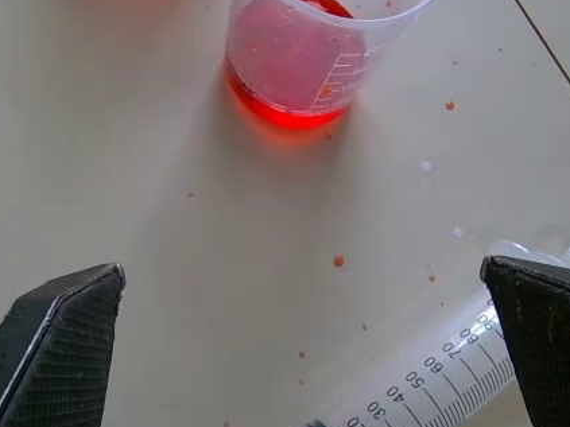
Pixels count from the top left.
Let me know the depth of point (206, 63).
The depth of point (206, 63) is 26.2 centimeters.
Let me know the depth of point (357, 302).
The depth of point (357, 302) is 24.4 centimeters.
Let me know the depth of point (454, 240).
The depth of point (454, 240) is 26.2 centimeters.
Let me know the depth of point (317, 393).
The depth of point (317, 393) is 22.9 centimeters.
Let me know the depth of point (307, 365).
The depth of point (307, 365) is 23.2 centimeters.
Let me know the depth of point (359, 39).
The depth of point (359, 39) is 19.5 centimeters.
